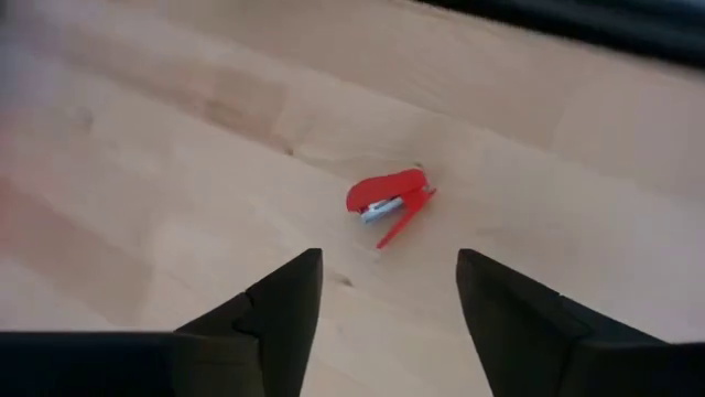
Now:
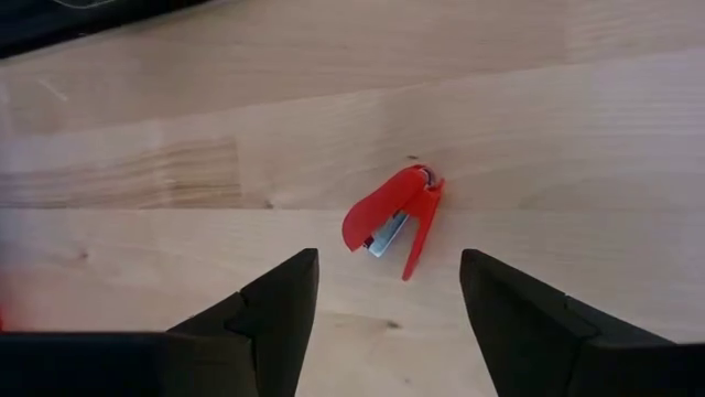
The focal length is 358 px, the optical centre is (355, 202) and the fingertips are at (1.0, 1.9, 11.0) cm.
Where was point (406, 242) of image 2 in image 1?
[388, 223]
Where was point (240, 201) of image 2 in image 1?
[267, 138]
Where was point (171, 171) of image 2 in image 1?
[215, 88]
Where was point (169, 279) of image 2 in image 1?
[166, 176]
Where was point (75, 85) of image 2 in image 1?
out of view
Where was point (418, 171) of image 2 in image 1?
[421, 174]
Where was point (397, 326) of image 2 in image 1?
[349, 284]
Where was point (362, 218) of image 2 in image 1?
[367, 191]
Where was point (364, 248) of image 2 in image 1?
[357, 213]
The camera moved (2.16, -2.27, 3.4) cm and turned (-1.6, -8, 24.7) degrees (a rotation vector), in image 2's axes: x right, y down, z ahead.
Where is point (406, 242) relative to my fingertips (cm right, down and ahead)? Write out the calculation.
Match in image 1: (388, 223)
Lens distortion: small
Corrected for the turn = (388, 223) rotated by (1.6, 8, -24.7) degrees = (442, 187)
Shift in y = 187 - 242 = -55 px
Pixels from centre = 187 - 202 = -15 px
Depth = (focal length * move down - pixels from centre * move ahead) / shift = (358 * (-2.27) - (-15) * 3.4) / (-55) = (-812.66 - (-51)) / (-55) = -761.66 / (-55) = 13.8 cm
Right of the camera = (x - centre x) * depth / focal length = (406 - 355) * 13.8 / 358 = 2.0 cm
Down from the camera = (y - centre y) * depth / focal length = (242 - 202) * 13.8 / 358 = 1.5 cm
From the fingertips = (right, down, depth) - fingertips = (2.0, 1.5, 13.8) - (1.0, 1.9, 11.0) = (1.0, -0.4, 2.8) cm
Would closing now pinch that exact spot? no
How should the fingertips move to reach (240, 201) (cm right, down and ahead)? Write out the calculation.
Match in image 1: (267, 138)
Lens distortion: small
Corrected for the turn = (267, 138) rotated by (1.6, 8, -24.7) degrees = (297, 161)
Shift in x = 297 - 240 = 57 px
Pixels from centre = 297 - 355 = -58 px
Depth = (focal length * move right - pixels from centre * move ahead) / shift = (358 * 2.16 - (-58) * 3.4) / 57 = (773.28 - (-197.2)) / 57 = 970.48 / 57 = 17.0 cm
Right of the camera = (x - centre x) * depth / focal length = (240 - 355) * 17.0 / 358 = -5.5 cm
Down from the camera = (y - centre y) * depth / focal length = (201 - 202) * 17.0 / 358 = 0.0 cm
From the fingertips = (right, down, depth) - fingertips = (-5.5, 0.0, 17.0) - (1.0, 1.9, 11.0) = (-6.5, -1.9, 6.0) cm
Would closing now pinch that exact spot? no
